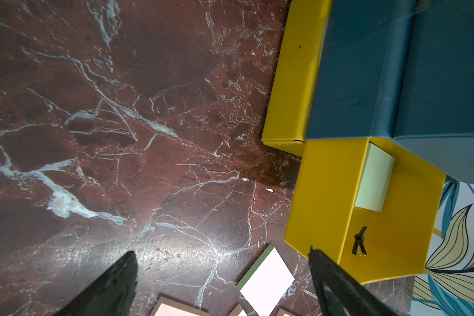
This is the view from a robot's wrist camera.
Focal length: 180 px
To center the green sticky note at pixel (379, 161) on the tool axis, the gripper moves 0.209 m right and 0.023 m down.
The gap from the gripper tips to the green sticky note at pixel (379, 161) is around 0.256 m.
